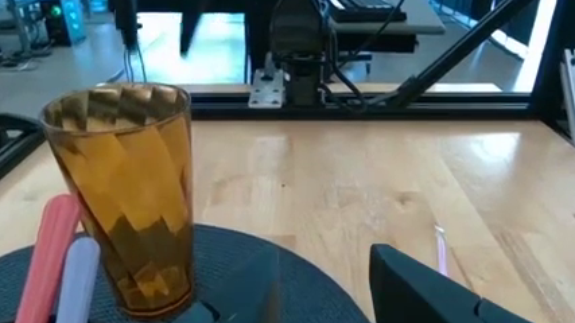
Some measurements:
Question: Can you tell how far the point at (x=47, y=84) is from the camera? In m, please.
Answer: 3.469 metres

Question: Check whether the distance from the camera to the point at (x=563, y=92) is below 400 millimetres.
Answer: no

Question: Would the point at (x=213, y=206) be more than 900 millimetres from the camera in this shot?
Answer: no

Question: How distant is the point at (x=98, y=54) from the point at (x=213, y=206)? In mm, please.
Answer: 4254 millimetres

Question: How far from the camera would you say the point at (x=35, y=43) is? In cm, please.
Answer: 432.2 centimetres

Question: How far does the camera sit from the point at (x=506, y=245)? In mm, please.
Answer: 399 millimetres

